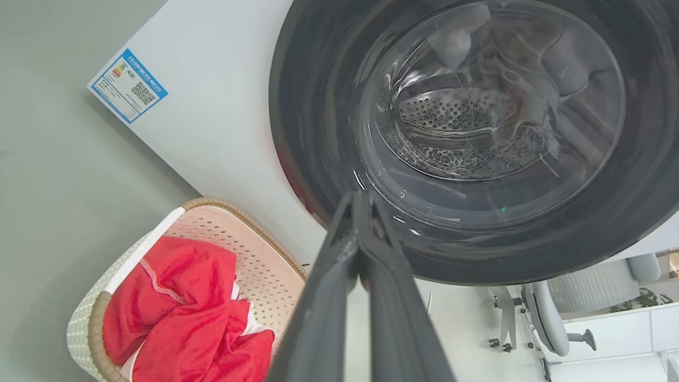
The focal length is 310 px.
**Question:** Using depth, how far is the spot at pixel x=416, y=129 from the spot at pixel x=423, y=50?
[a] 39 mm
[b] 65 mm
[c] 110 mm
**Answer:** [c]

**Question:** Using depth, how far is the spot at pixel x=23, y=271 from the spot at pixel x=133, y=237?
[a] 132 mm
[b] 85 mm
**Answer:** [a]

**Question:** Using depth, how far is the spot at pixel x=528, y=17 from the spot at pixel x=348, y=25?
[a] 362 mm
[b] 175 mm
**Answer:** [b]

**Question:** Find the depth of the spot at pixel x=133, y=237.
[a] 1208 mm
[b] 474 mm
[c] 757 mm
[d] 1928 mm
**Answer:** [b]

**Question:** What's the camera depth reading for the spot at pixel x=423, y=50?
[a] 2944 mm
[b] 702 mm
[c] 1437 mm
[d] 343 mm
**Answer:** [d]

